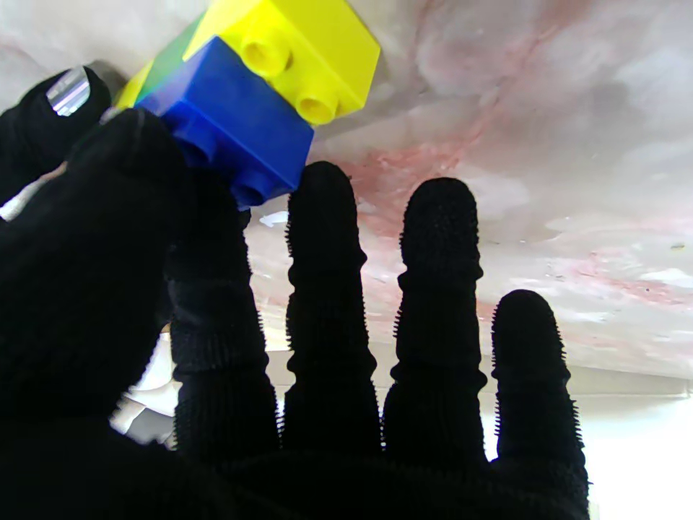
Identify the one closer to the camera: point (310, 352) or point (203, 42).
Point (203, 42)
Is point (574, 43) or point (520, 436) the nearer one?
Point (574, 43)
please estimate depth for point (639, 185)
About 5.2 inches
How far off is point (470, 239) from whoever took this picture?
About 4.4 inches
